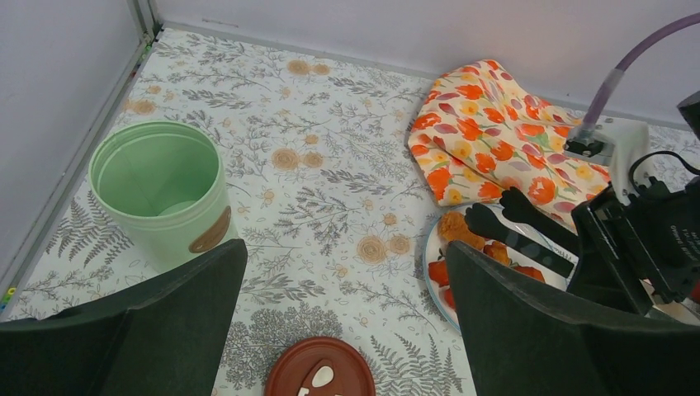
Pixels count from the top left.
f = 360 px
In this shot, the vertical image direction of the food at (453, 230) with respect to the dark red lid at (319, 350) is up.
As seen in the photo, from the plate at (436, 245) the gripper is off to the left.
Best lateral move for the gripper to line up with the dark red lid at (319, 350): left.
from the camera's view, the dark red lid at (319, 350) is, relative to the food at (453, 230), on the left.
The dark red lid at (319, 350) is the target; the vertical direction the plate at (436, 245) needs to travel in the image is down.
